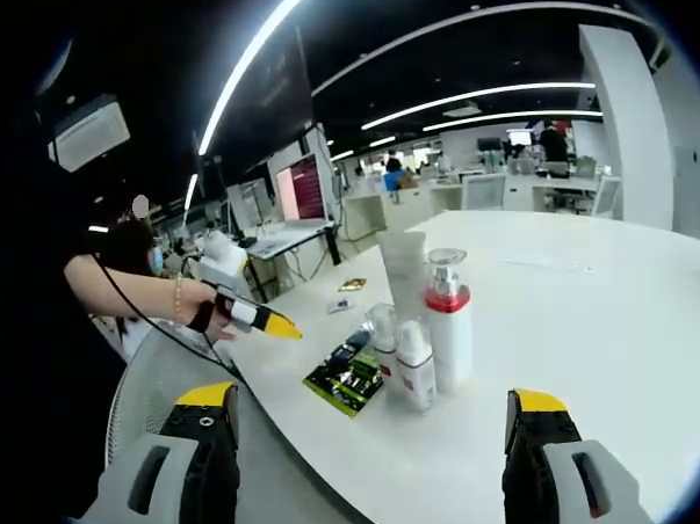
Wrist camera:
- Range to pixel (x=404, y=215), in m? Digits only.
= 2.934
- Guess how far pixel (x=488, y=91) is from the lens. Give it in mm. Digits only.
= 3247
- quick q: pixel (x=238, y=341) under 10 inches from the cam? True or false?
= False
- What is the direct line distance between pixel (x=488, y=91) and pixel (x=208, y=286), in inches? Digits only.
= 207.3
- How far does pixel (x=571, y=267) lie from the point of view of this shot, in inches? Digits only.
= 15.2
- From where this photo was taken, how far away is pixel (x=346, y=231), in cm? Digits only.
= 396.3
